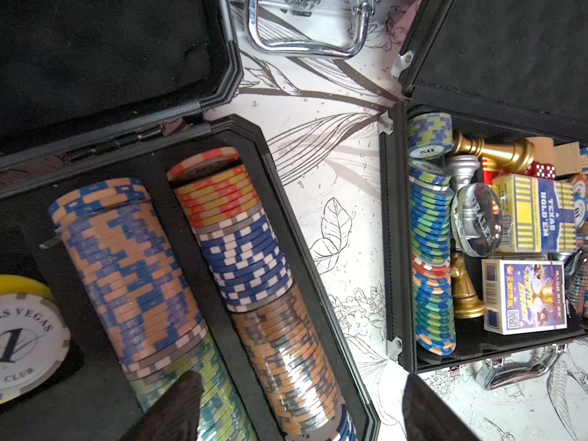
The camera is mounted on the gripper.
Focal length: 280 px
- Left or right of the claw is the glossy chrome handle at [495, 376]?
- To reach the glossy chrome handle at [495, 376], the hand has to go right.
- Is the glossy chrome handle at [495, 376] beyond where the jaws end up after a 5.6 centimeters advance along their pointing direction?
- Yes
